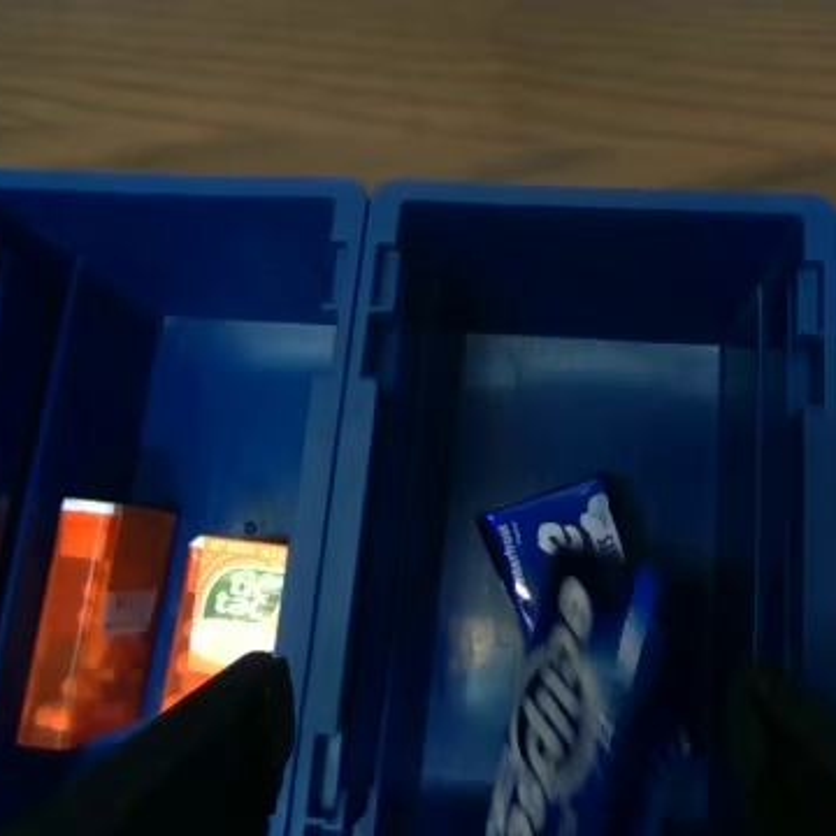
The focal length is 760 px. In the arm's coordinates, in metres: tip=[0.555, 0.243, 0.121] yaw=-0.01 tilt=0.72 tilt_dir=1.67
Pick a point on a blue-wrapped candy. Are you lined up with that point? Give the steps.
Blue-wrapped candy: at (558, 616)
Going straight down, the gripper lands at: (552, 630)
Offset right in the picture ≈ 0.002 m
Offset up in the picture ≈ 0.003 m
Picture right, in the arm's axes = (cos(yaw), sin(yaw)) = (cos(-0.01), sin(-0.01)) = (1.000, -0.010)
Picture up, in the arm's axes = (-sin(yaw), cos(yaw)) = (0.010, 1.000)
Move = offset right × picture right + offset up × picture up = 0.002 × (1.000, -0.010) + 0.003 × (0.010, 1.000) = (0.002, 0.003) m
New position = tip + move = (0.555, 0.243) + (0.002, 0.003) = (0.557, 0.246) m
Length of the move = √(0.002² + 0.003²) = 0.004 m
Lined up (within 0.02 m)? 0.004 < 0.02, so yes
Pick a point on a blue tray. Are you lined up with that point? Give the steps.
Blue tray: at (152, 191)
Going straight down, the gripper lands at: (552, 630)
Offset right in the picture ≈ -0.092 m
Offset up in the picture ≈ 0.096 m
Picture right, in the arm's axes = (cos(yaw), sin(yaw)) = (cos(-0.01), sin(-0.01)) = (1.000, -0.010)
Picture up, in the arm's axes = (-sin(yaw), cos(yaw)) = (0.010, 1.000)
Move = offset right × picture right + offset up × picture up = -0.092 × (1.000, -0.010) + 0.096 × (0.010, 1.000) = (-0.091, 0.097) m
New position = tip + move = (0.555, 0.243) + (-0.091, 0.097) = (0.464, 0.340) m
Length of the move = √((-0.091)² + 0.097²) = 0.133 m
Lined up (within 0.02 m)? 0.133 ≥ 0.02, so no
